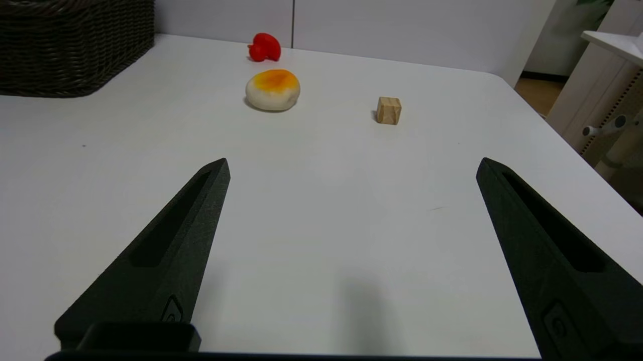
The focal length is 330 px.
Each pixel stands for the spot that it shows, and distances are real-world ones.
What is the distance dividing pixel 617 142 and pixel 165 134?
123.8cm

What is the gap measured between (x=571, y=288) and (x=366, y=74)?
1.683 ft

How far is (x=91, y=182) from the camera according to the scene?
267 mm

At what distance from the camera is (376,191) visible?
299mm

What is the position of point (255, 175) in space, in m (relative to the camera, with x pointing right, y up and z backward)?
(-0.063, 0.009, -0.299)

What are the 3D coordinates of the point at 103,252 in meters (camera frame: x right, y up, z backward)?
(-0.147, -0.045, -0.216)

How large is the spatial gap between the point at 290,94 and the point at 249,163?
0.397 feet

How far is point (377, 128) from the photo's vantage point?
1.296 feet

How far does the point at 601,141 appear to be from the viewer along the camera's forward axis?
1049mm

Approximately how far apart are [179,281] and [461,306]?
19.0 centimetres

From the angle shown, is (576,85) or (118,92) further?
(576,85)

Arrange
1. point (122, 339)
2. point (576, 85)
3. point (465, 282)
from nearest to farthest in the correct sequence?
point (122, 339) → point (465, 282) → point (576, 85)

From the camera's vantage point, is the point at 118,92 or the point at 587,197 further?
the point at 118,92

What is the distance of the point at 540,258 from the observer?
87 mm

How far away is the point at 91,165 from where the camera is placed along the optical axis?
28.5cm

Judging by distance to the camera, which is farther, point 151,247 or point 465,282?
point 465,282

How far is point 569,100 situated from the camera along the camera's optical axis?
144.1 cm

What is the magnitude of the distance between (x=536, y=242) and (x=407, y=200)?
205mm

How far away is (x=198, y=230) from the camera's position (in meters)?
0.096

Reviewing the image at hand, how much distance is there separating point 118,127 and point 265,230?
0.212 metres

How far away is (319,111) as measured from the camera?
415mm

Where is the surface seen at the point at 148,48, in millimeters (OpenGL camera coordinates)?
(-288, 224, -534)

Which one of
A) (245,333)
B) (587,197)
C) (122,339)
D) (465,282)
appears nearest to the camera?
(122,339)
